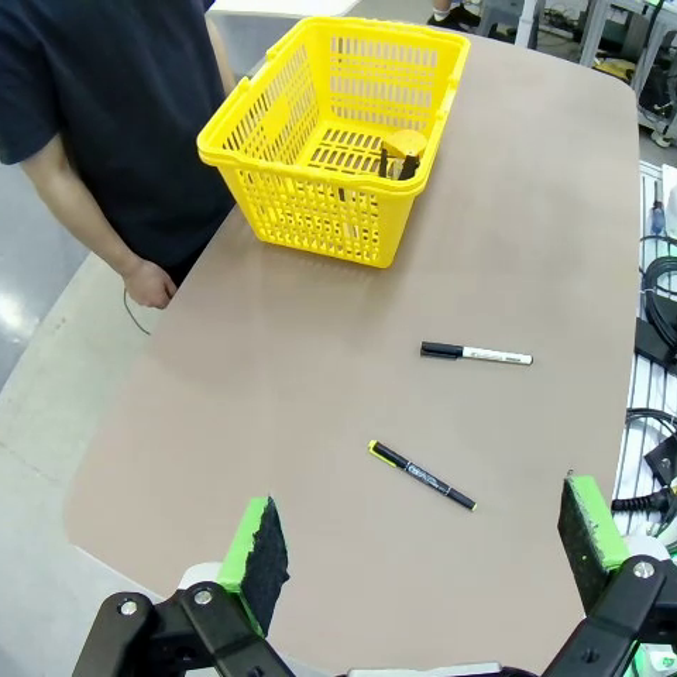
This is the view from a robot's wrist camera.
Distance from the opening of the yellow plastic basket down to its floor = 19 cm
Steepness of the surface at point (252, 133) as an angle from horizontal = 83 degrees
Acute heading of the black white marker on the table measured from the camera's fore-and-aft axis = 76 degrees
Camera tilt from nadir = 29 degrees
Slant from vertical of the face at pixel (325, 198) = 8 degrees
